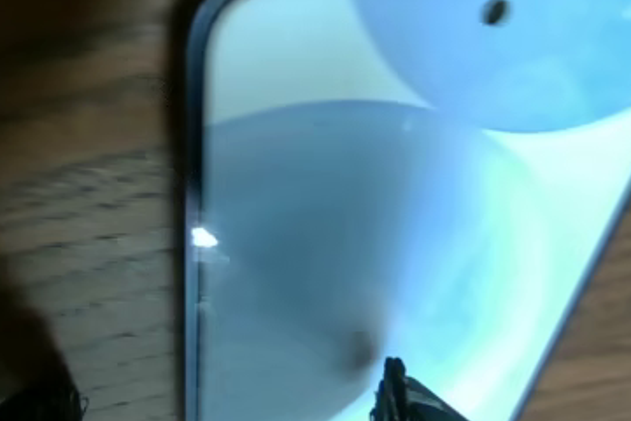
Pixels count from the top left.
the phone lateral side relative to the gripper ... Right.
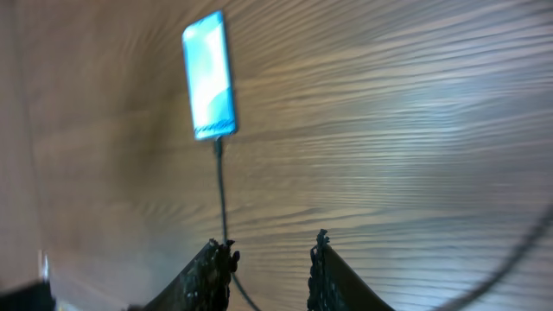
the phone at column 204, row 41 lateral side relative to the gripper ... Left.
